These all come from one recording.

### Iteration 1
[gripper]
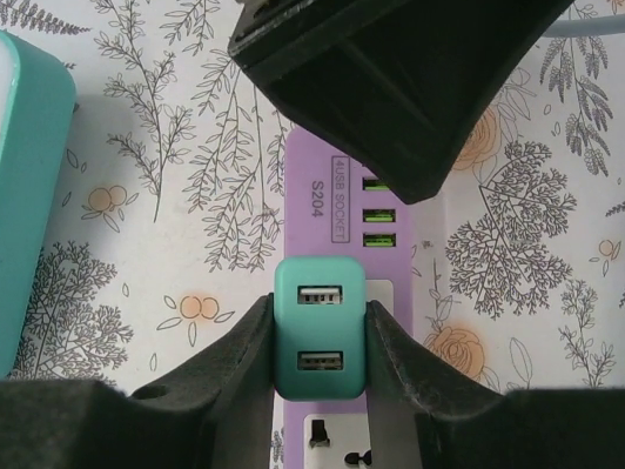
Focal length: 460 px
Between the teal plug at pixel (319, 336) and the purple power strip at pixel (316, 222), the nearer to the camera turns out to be the teal plug.
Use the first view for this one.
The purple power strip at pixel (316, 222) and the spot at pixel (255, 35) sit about 8.8 cm from each other.

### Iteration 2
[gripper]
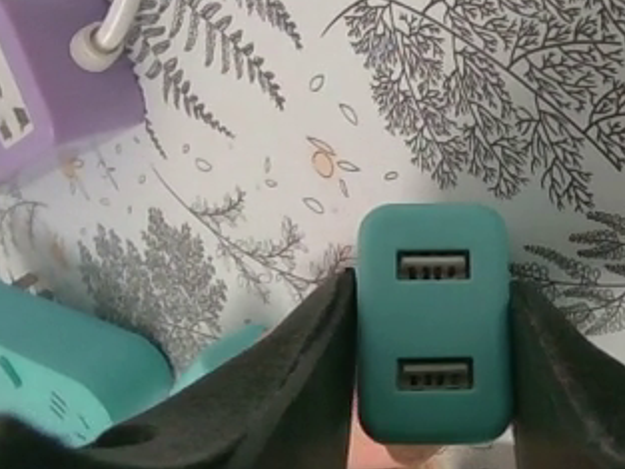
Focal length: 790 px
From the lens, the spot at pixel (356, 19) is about 17.6 cm away.
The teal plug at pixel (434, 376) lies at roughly 12.9 cm from the camera.
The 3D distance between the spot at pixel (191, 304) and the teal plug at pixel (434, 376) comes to 17.7 cm.
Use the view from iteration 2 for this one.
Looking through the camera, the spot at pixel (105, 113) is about 26.0 cm away.
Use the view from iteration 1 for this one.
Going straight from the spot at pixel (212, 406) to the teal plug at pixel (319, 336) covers 6.3 cm.
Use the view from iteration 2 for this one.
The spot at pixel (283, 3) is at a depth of 19.4 cm.
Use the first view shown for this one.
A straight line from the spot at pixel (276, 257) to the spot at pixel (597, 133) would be 16.7 cm long.
